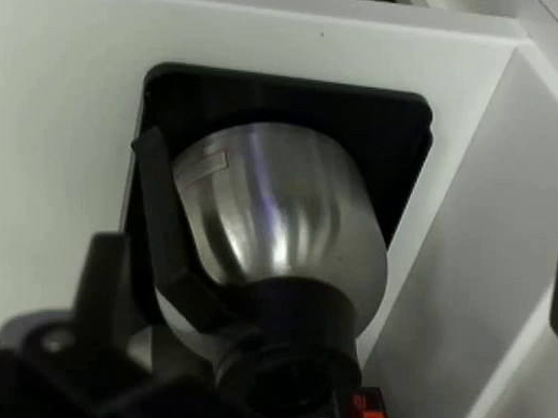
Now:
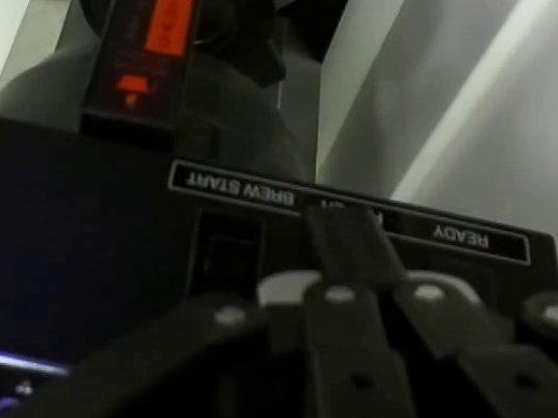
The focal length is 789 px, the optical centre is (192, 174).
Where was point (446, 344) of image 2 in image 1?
on the gripper
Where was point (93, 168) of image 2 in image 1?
out of view
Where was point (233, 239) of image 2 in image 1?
out of view
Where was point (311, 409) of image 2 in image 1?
on the gripper
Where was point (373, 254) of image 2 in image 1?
on the gripper
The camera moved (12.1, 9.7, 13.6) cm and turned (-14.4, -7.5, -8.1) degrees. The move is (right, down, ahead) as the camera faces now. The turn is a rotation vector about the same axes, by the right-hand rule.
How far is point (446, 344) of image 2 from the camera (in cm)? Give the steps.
Same point in image 1: it moves with the camera, so can't triangulate
Depth by eye: about 11.2 cm
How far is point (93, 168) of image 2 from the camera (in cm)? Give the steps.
Same point in image 1: out of view, so can't triangulate
Depth by eye: about 18.8 cm
